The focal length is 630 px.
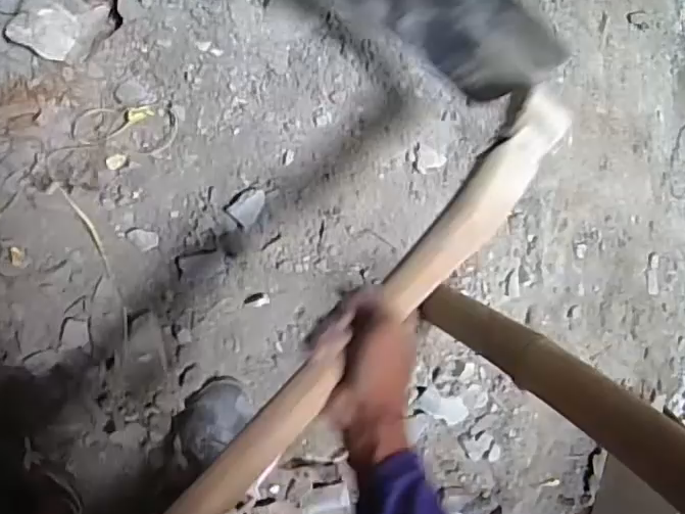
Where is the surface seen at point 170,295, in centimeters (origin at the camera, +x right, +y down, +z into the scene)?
(-22.0, 5.0, 78.5)

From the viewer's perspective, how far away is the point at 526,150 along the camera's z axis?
582 mm

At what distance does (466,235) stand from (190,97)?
38.8 centimetres

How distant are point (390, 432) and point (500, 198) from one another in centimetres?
23.6

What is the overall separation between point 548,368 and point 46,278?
57.8 centimetres

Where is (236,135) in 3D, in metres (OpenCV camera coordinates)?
(-0.126, -0.148, 0.754)

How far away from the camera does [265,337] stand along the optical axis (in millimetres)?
855

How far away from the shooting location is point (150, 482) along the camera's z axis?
841 mm

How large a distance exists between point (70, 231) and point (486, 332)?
1.658 feet

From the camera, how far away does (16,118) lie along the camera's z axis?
634 millimetres

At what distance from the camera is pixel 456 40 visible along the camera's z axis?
632 mm

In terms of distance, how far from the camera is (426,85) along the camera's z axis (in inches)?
33.38

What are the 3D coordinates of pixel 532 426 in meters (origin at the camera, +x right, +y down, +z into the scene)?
(0.347, 0.276, 1.037)

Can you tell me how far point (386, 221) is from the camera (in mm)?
843

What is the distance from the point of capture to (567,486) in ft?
3.708

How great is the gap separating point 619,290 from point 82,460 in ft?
3.095

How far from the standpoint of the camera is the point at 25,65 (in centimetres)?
64.8
